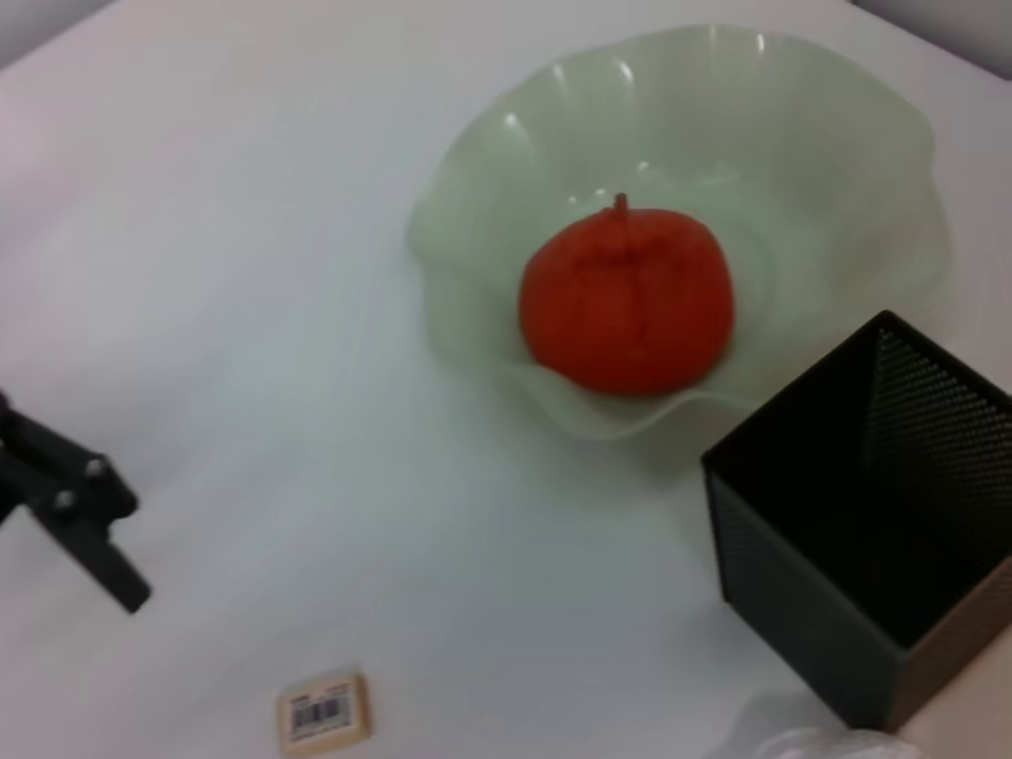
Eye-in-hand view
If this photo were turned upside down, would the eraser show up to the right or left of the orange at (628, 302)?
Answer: right
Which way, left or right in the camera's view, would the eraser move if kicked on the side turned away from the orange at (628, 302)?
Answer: right
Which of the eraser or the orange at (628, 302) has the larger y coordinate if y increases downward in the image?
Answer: the eraser
